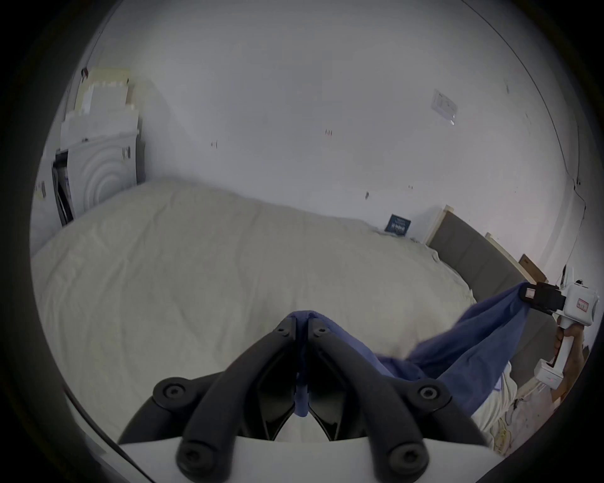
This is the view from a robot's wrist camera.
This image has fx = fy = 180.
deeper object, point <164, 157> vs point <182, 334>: point <164, 157>
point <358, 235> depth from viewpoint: 90 cm
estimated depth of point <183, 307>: 33 cm
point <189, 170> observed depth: 95 cm
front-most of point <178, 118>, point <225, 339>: point <225, 339>
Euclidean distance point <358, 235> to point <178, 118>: 132 cm
